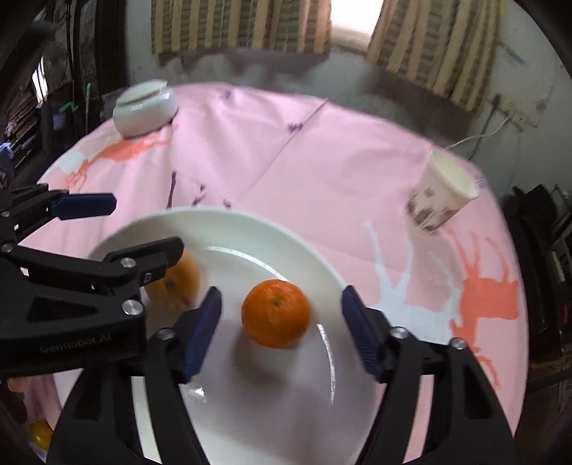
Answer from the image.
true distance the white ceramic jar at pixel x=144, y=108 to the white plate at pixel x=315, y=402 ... 460 millimeters.
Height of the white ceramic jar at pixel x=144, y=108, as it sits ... 80 millimeters.
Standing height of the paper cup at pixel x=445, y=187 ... 80 millimeters.
